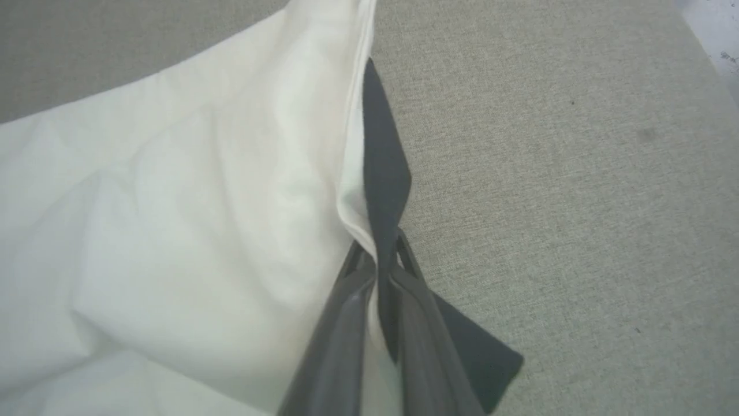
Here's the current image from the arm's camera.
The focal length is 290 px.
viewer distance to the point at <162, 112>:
15.7 cm
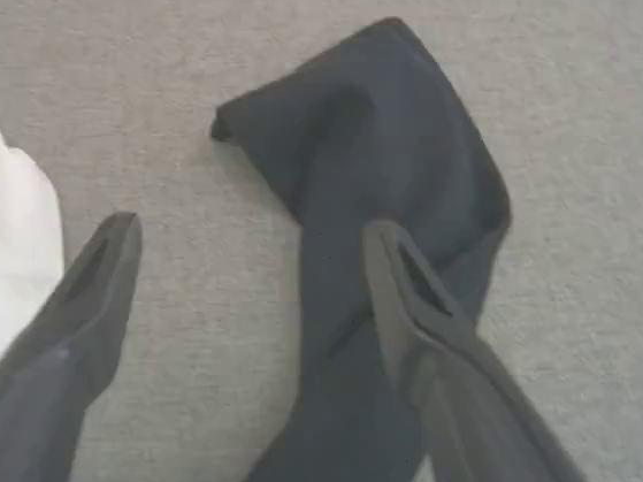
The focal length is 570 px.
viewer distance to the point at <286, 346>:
20.1 cm
